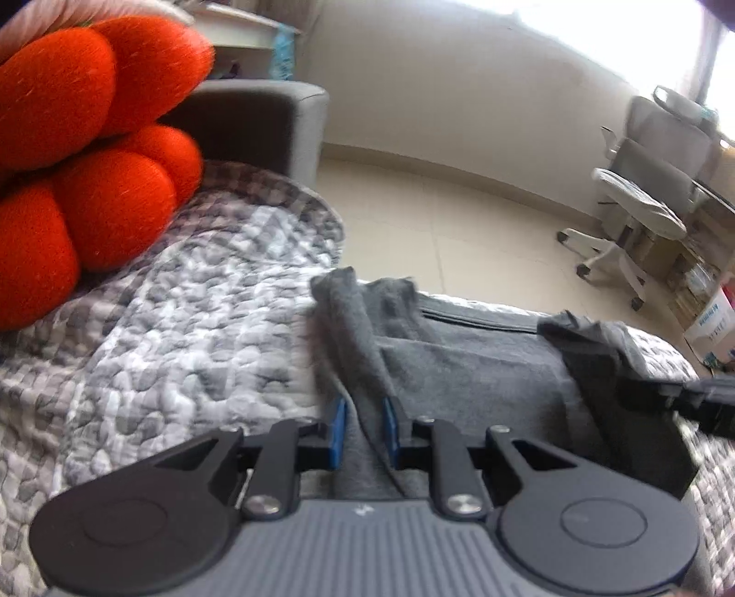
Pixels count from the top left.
Going by depth from the camera, is point [382, 173] the nearer one relative to point [268, 103]?
No.

Which object has the greater depth, point [198, 216] or point [323, 81]?
point [323, 81]

What's the z-distance of point [119, 218] from the camera? Measure in meters.
0.220

